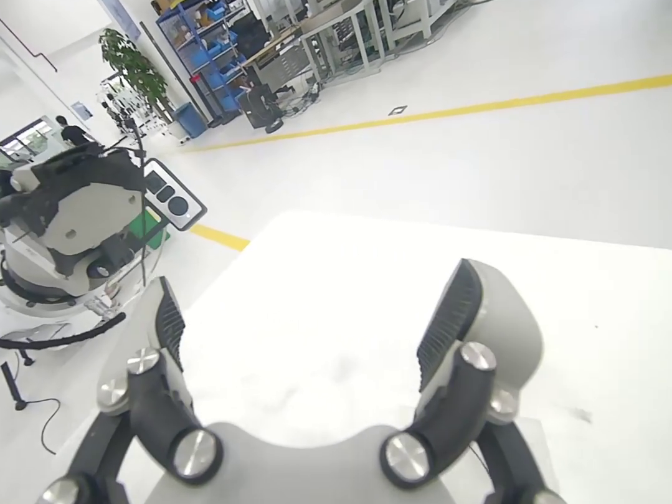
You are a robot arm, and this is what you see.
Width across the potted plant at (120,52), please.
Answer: 0.465 metres
